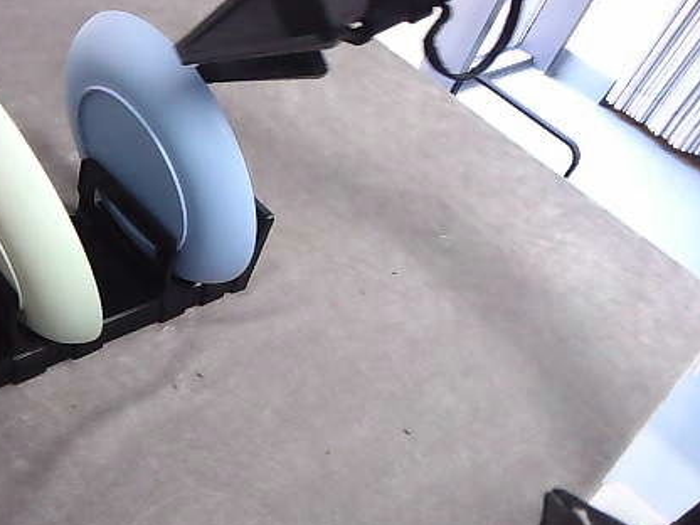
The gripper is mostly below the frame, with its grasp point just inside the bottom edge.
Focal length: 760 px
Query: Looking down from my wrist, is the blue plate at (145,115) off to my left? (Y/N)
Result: Y
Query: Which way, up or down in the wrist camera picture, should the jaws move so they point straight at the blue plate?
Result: up
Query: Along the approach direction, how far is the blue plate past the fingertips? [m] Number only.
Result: 0.372
